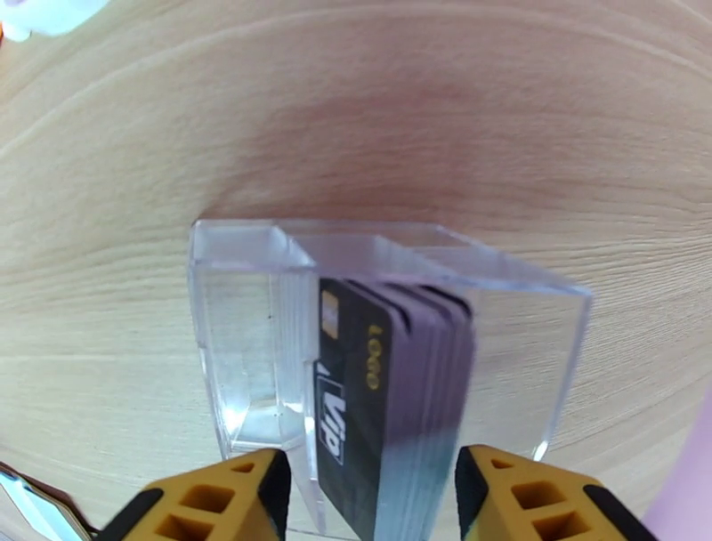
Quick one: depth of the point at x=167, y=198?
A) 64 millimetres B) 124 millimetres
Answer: B) 124 millimetres
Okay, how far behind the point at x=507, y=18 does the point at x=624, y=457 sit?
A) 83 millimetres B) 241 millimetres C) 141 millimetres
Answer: A) 83 millimetres
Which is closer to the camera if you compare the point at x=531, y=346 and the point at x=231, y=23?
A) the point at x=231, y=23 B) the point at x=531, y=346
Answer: A) the point at x=231, y=23
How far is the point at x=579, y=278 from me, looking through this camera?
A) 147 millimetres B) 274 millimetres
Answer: A) 147 millimetres
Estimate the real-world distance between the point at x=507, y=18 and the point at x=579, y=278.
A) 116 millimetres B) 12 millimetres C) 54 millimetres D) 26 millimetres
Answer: A) 116 millimetres
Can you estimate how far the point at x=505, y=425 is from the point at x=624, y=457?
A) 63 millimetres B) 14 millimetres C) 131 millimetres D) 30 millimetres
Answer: C) 131 millimetres
